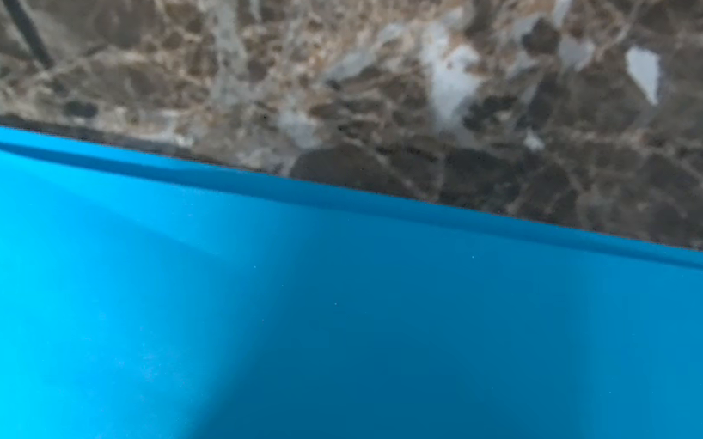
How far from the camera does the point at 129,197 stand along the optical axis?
93 mm

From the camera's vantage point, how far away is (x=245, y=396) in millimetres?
94

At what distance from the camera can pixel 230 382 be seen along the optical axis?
0.307ft

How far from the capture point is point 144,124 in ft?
0.31

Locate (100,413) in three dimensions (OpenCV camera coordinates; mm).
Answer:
(-40, 29, 95)

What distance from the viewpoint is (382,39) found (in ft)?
0.30

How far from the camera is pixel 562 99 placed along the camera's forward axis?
9.0cm

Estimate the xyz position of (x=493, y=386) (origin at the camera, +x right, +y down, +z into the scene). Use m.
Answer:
(0.023, 0.025, 0.093)

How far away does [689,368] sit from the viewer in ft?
0.30

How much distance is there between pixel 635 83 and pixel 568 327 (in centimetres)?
3.8

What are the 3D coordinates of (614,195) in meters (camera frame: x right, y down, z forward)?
(0.042, -0.004, 0.091)

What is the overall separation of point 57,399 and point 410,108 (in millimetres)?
72

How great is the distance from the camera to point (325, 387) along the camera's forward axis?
0.09 m

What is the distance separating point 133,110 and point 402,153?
0.142 feet

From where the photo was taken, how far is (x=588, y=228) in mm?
92

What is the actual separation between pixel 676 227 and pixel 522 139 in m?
0.03

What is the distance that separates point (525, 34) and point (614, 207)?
2.9 centimetres

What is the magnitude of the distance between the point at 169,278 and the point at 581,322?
0.217 feet
